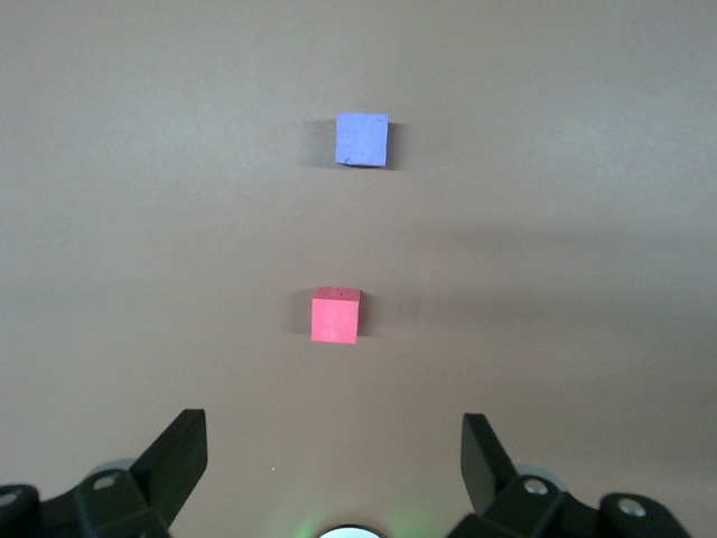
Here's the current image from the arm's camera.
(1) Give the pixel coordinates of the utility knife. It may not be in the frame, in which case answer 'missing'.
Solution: missing
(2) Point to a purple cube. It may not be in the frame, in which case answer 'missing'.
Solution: 362,139
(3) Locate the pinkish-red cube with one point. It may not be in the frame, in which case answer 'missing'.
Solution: 336,315
